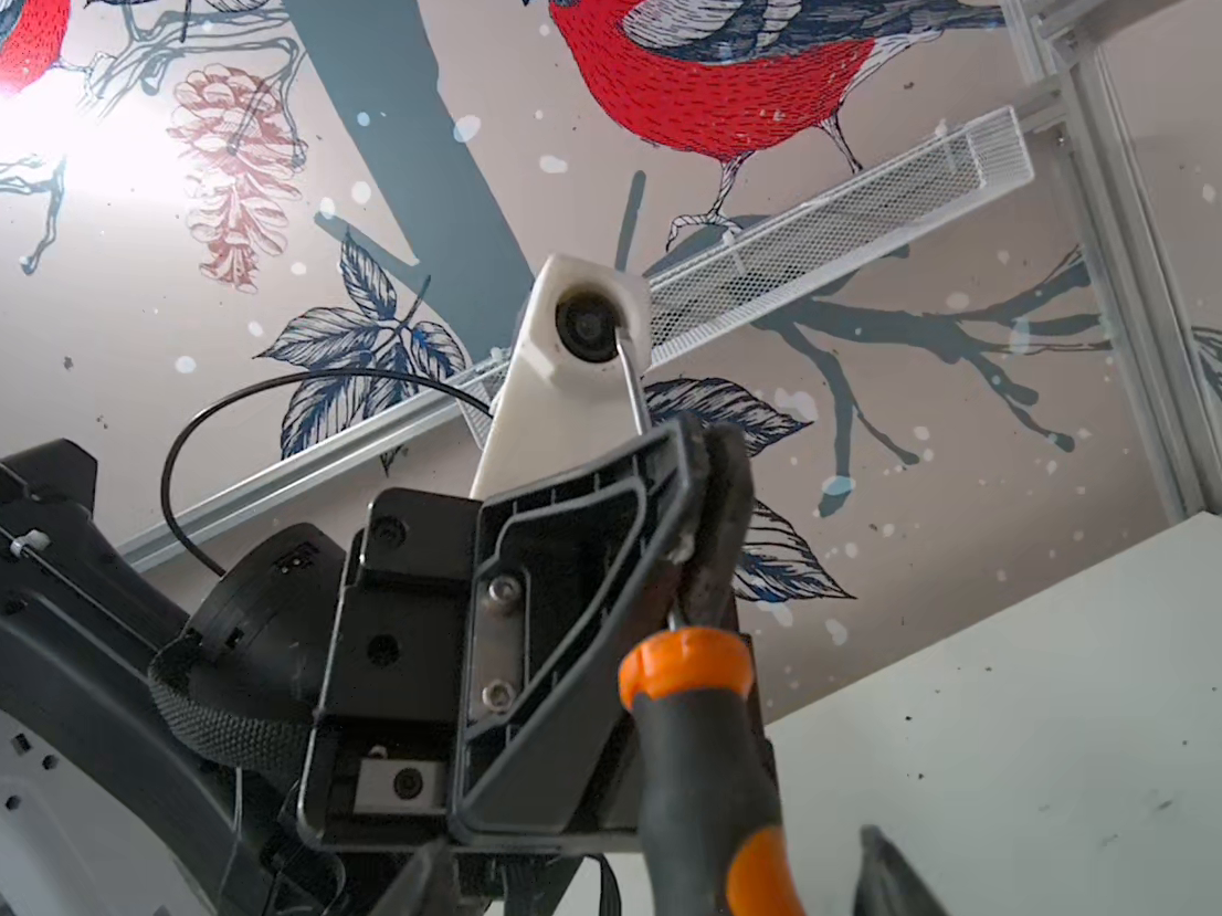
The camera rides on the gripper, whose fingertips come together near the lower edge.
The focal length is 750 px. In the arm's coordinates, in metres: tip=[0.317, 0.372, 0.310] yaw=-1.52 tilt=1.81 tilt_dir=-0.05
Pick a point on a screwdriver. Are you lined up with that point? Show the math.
Screwdriver: pixel (708, 797)
Where the gripper would land, going straight down: (649, 876)
Offset right in the image ≈ 0.011 m
Offset up in the image ≈ -0.001 m
Image right, in the arm's axes = (cos(yaw), sin(yaw)) = (cos(-1.52), sin(-1.52)) = (0.051, -0.999)
Image up, in the arm's axes = (-sin(yaw), cos(yaw)) = (0.999, 0.051)
Move = offset right * image right + offset up * image up = 0.011 * (0.051, -0.999) + (-0.001) * (0.999, 0.051) = (0.000, -0.011) m
Target = tip + move = (0.317, 0.372) + (0.000, -0.011) = (0.317, 0.361) m
Distance to move = sqrt(0.000^2 + (-0.011)^2) = 0.011 m
Lined up (within 0.02 m)? 0.011 < 0.02, so yes
